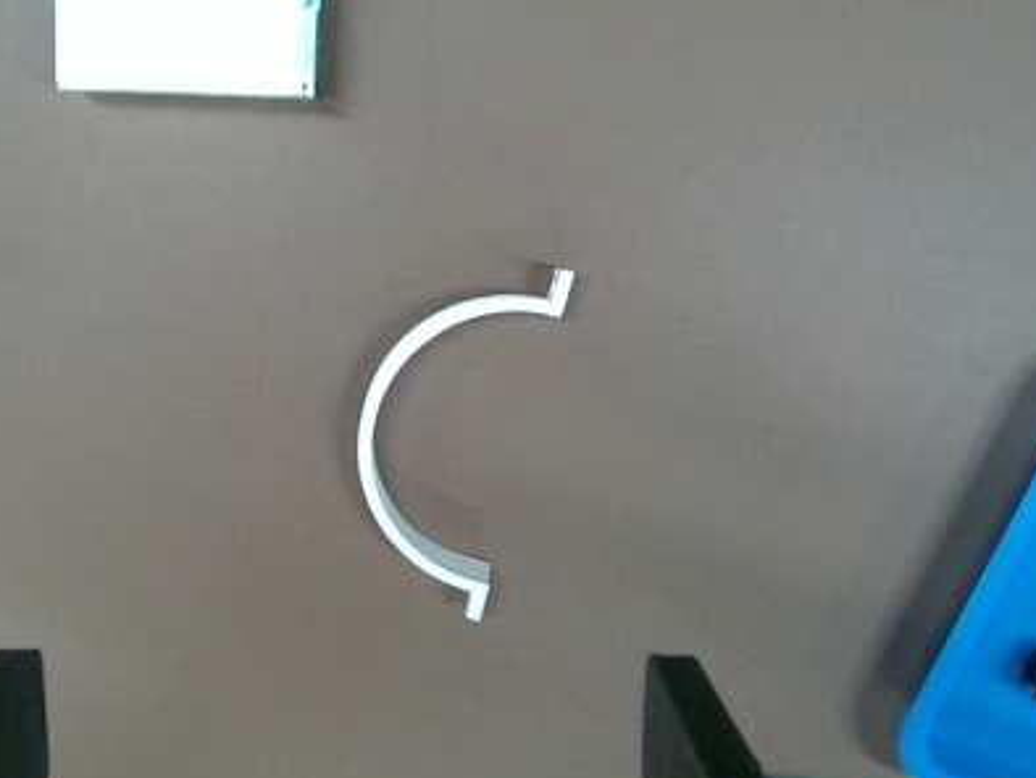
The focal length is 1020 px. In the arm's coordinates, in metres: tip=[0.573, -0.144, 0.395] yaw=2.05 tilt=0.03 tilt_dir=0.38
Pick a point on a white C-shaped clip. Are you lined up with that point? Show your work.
White C-shaped clip: at (456, 569)
Where the gripper would land: (391, 353)
Error right in the image: about 0.033 m
Error up in the image: about -0.124 m
Image right, in the arm's axes = (cos(yaw), sin(yaw)) = (cos(2.05), sin(2.05)) = (-0.461, 0.887)
Image up, in the arm's axes = (-sin(yaw), cos(yaw)) = (-0.887, -0.461)
Move = error right * image right + error up * image up = 0.033 * (-0.461, 0.887) + (-0.124) * (-0.887, -0.461) = (0.095, 0.086) m
New position = tip + move = (0.573, -0.144) + (0.095, 0.086) = (0.668, -0.058) m
Length of the move = sqrt(0.095^2 + 0.086^2) = 0.128 m
Lined up (within 0.02 m)? 0.128 >= 0.02, so no
